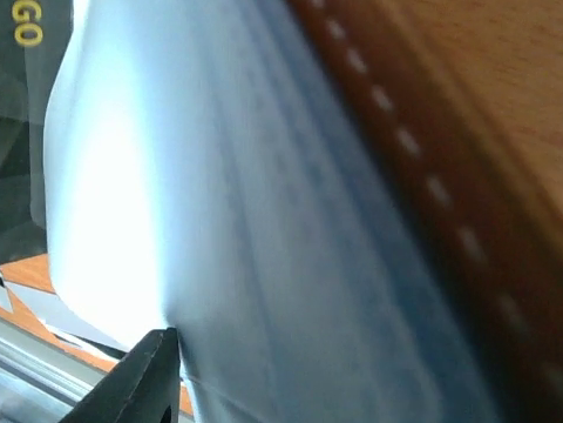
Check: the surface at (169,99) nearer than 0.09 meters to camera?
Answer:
Yes.
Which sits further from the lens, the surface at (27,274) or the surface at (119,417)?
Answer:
surface at (27,274)
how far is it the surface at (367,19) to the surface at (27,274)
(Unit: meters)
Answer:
0.177
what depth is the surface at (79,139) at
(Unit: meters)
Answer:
0.080
